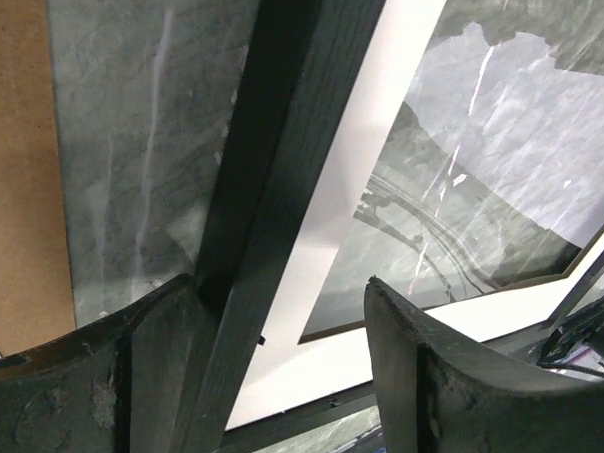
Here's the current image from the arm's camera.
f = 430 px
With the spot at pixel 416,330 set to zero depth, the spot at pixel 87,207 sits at 1.0 inches.
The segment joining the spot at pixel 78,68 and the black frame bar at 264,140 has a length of 1.9 inches.
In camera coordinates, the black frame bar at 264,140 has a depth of 4.8 inches.
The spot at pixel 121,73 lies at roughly 4.1 inches from the camera.
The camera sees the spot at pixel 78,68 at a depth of 3.9 inches.
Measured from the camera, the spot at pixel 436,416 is 2.9 inches away.
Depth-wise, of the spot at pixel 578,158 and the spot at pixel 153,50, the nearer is the spot at pixel 153,50.
